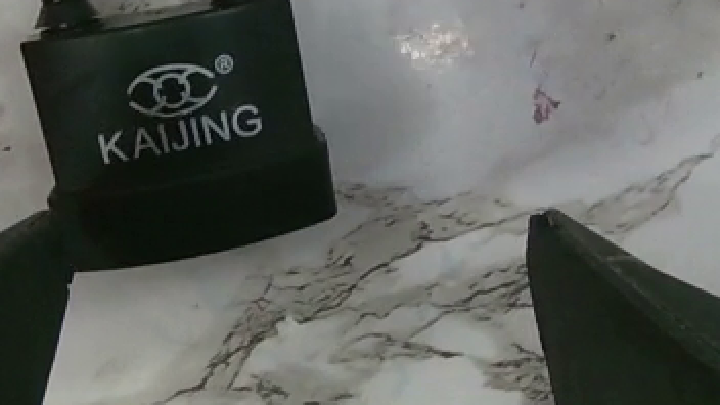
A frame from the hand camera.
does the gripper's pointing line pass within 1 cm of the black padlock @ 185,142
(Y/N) N
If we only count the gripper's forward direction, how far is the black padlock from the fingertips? 1.5 cm
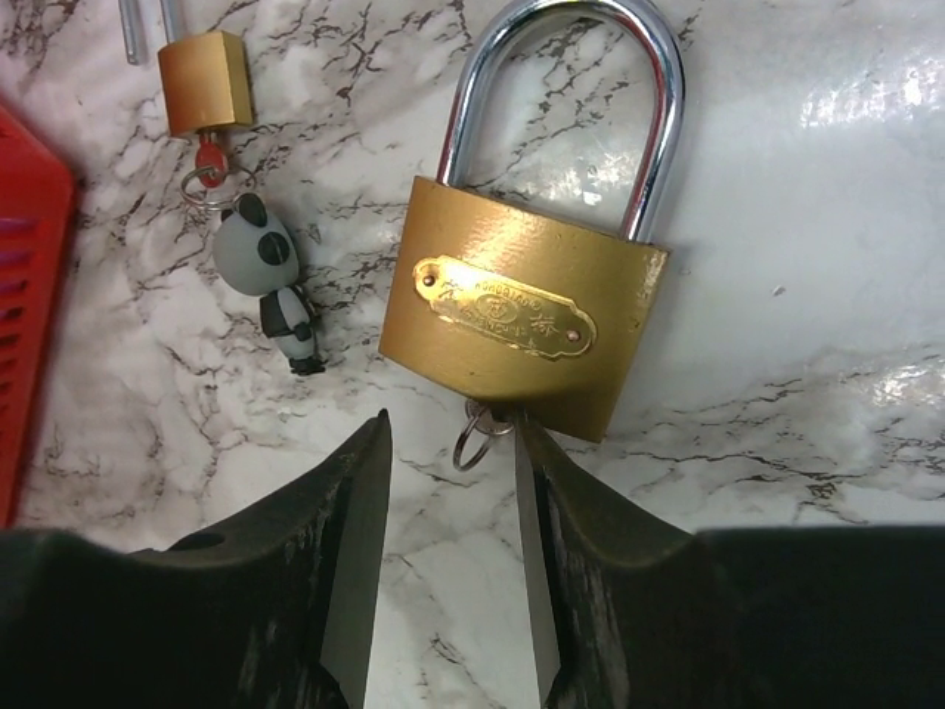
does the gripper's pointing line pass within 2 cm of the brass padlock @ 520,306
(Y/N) N
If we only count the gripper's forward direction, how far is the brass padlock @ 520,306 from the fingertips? 1.9 cm
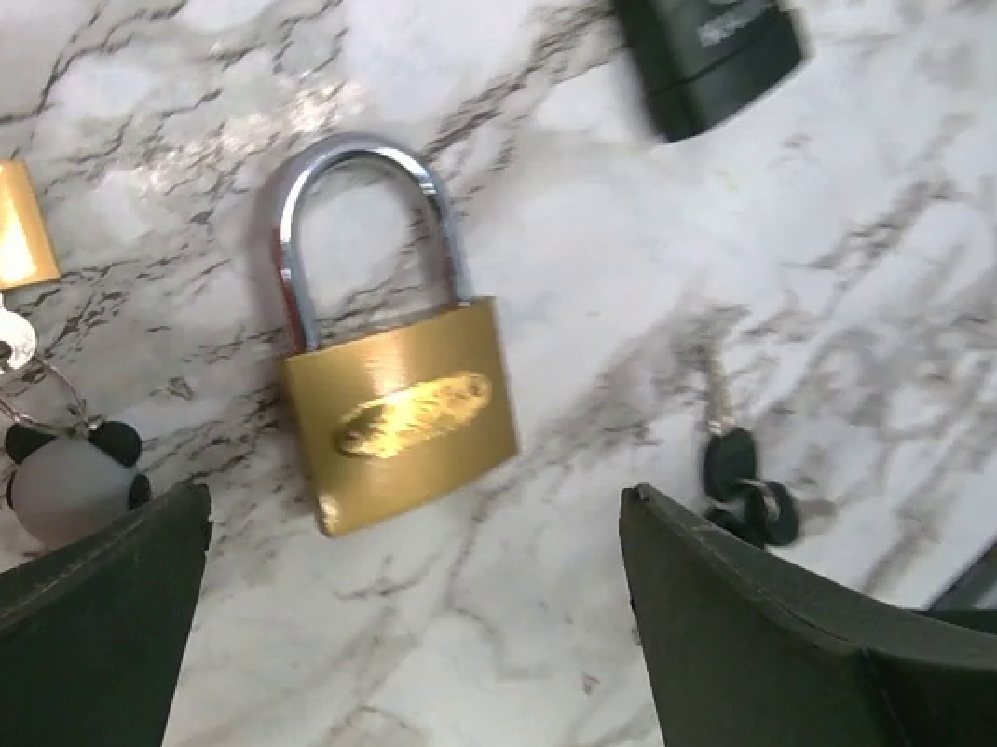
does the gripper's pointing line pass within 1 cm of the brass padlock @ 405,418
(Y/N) N
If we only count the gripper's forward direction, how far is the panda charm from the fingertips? 0.7 cm
